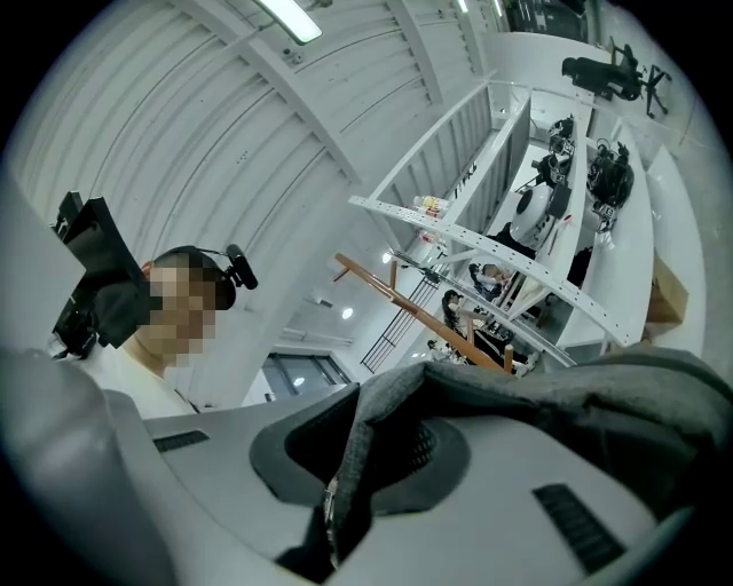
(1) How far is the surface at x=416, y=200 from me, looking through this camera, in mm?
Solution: Maybe 726 mm.
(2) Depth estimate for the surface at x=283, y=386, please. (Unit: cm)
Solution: I'd say 405.2 cm.
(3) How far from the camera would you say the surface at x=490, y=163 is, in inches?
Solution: 21.8 in from the camera.
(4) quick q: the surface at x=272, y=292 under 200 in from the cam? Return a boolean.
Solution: true
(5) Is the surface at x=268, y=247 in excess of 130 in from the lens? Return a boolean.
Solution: false
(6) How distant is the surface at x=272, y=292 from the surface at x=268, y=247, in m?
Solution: About 0.531 m.
